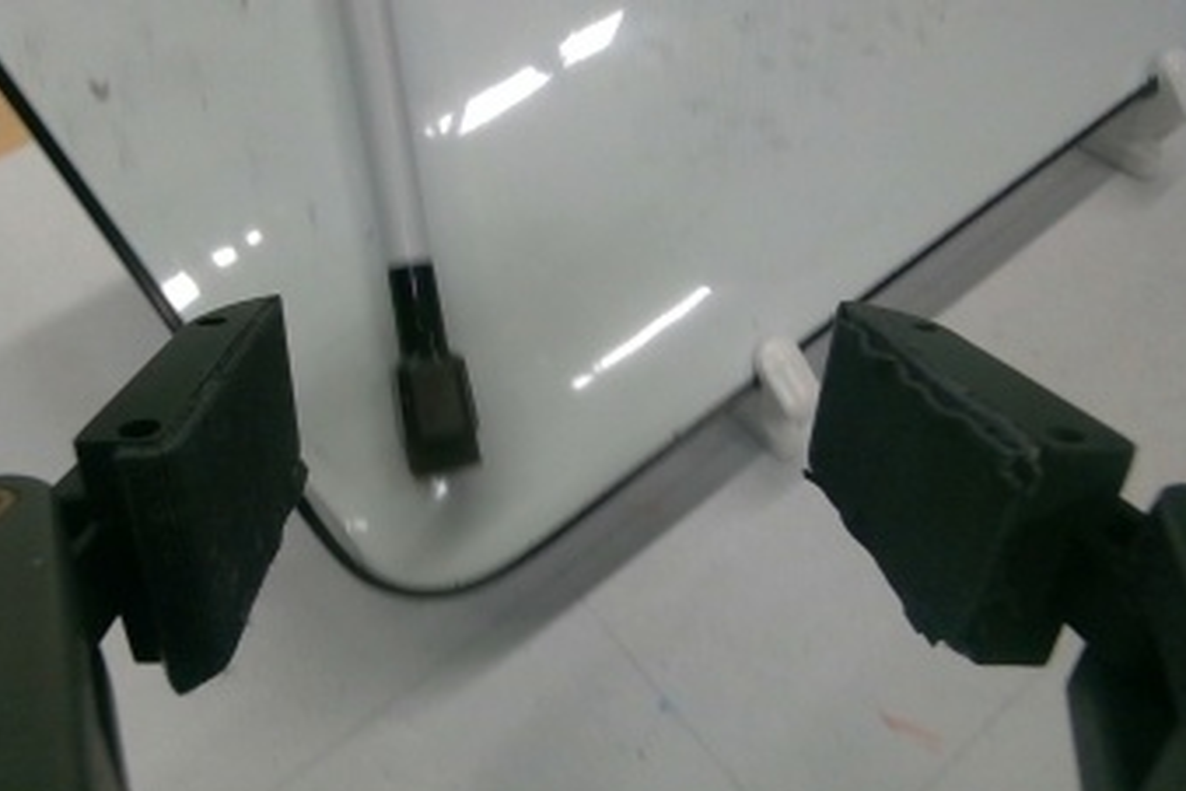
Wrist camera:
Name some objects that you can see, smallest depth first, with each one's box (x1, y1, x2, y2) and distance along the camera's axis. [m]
1. black and white stick: [343, 0, 479, 476], 0.160 m
2. white plastic clip: [752, 336, 819, 458], 0.193 m

